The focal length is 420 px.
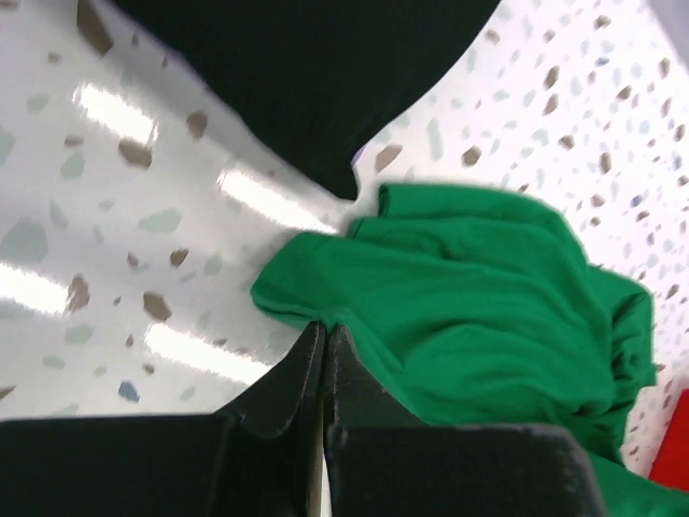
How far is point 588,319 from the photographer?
15.98 inches

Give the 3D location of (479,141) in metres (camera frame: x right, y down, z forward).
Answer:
(0.105, -0.099, 0.344)

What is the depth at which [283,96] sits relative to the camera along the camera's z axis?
0.201 metres

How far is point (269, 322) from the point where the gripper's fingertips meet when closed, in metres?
0.151

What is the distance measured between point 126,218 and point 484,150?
0.272 metres

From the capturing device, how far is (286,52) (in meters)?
0.195

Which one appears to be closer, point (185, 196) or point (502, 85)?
point (185, 196)

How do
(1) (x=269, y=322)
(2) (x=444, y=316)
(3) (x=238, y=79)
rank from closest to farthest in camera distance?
(3) (x=238, y=79)
(1) (x=269, y=322)
(2) (x=444, y=316)

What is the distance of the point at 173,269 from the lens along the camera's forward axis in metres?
0.257

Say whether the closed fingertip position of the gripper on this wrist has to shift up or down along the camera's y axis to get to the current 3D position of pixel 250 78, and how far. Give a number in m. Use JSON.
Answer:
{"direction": "up", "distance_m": 0.109}

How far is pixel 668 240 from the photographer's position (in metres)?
0.489

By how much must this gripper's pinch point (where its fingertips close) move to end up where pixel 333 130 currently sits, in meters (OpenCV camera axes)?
(-0.001, -0.092, 0.069)

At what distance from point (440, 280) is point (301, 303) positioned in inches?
4.44

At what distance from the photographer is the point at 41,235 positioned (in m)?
0.224

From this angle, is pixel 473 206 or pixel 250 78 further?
pixel 473 206

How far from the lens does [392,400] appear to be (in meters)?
0.082

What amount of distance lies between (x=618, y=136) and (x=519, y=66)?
151 mm

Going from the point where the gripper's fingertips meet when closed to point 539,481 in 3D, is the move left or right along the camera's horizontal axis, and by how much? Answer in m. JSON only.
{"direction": "right", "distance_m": 0.022}

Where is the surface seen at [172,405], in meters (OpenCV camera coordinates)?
(-0.116, 0.093, 0.270)

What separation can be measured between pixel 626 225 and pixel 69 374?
1.692 feet

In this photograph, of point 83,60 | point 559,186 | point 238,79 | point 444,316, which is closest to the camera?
point 238,79

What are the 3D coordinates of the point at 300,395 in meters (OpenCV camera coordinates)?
(-0.010, 0.027, 0.084)

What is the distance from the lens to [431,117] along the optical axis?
32.0 cm

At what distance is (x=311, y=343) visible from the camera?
11.9 cm

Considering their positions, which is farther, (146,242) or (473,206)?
(473,206)

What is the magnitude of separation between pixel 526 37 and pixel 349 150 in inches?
8.51

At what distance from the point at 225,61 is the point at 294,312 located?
0.159 m
